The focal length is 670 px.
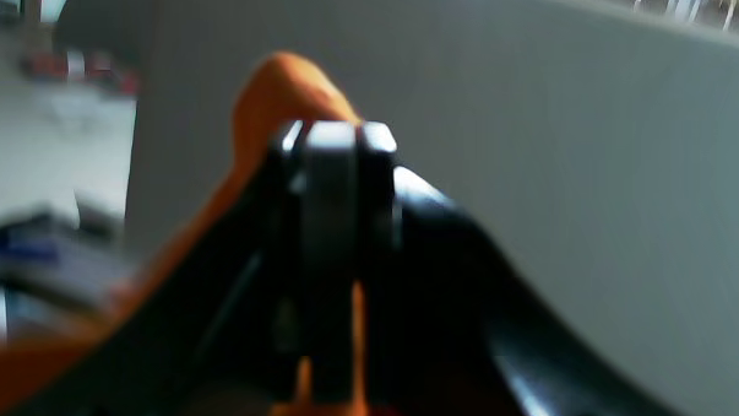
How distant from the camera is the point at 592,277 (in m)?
0.630

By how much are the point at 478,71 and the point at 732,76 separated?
20.0 centimetres

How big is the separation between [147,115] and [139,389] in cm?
68.1

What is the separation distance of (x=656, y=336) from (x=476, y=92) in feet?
0.921

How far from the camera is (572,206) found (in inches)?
24.02

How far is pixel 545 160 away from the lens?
601 mm

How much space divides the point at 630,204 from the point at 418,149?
19.2cm

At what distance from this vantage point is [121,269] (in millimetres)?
753

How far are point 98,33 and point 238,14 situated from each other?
1.441m

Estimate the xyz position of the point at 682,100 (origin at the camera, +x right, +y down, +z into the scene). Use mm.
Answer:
(255, -89, 553)

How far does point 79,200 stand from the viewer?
2.841 feet

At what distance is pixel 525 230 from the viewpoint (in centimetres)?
63.1

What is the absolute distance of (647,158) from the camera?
1.893ft

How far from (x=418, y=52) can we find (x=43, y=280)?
0.485 meters

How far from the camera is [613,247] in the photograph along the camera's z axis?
0.614 meters

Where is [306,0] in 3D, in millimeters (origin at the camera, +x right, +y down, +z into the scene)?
(-58, -193, 613)

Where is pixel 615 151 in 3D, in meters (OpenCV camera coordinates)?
(0.211, -0.049, 0.582)

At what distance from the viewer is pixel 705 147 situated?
56.1 cm
